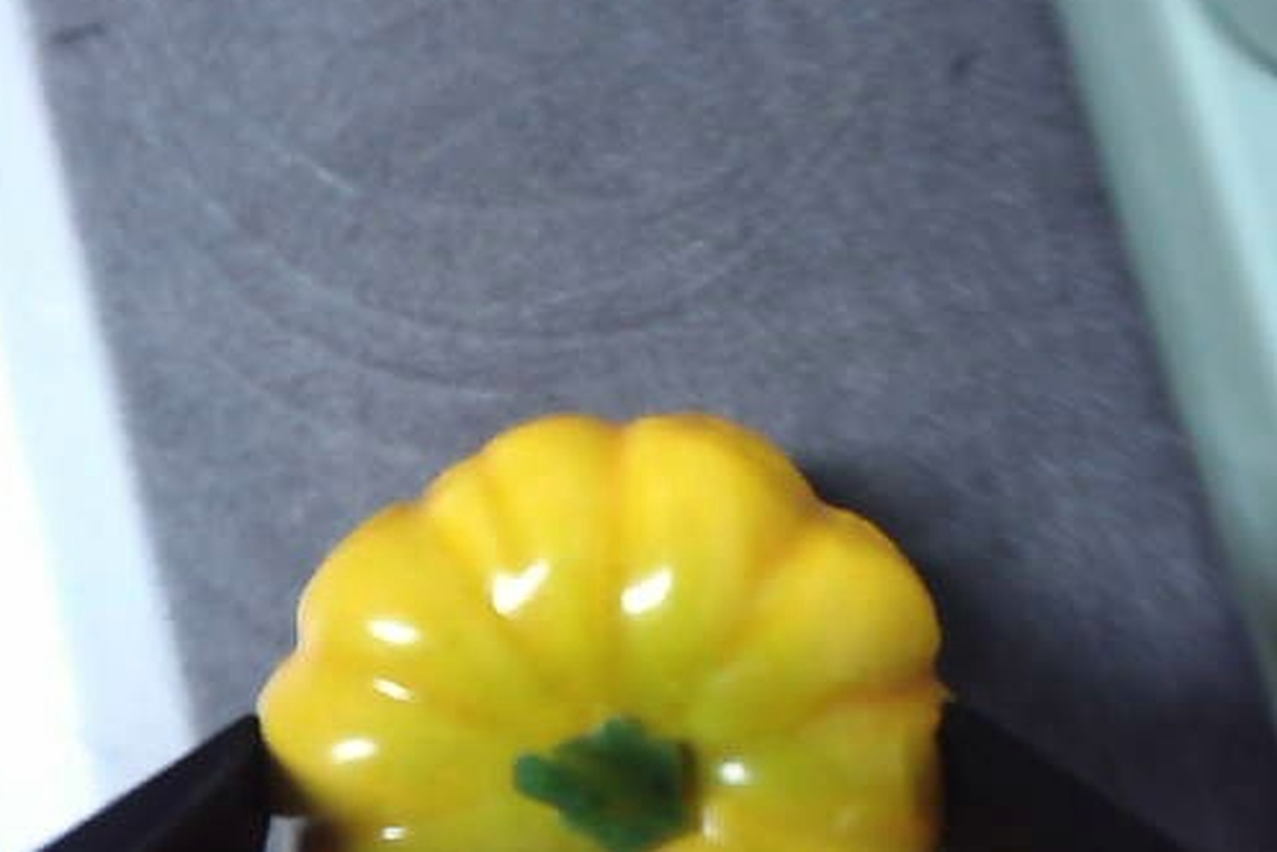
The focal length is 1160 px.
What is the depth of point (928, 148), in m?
0.180
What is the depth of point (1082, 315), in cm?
17.6
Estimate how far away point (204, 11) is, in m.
0.192
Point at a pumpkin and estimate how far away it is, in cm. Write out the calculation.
Location: (608, 606)
Edge pixels: (274, 754), (938, 754)
Size in pixels = 938 - 274 = 664 px
Real size ≈ 6.3 cm
Distance from the camera = focal length × real size / size in pixels = 1160 × 6.3 / 664 = 11.0 cm
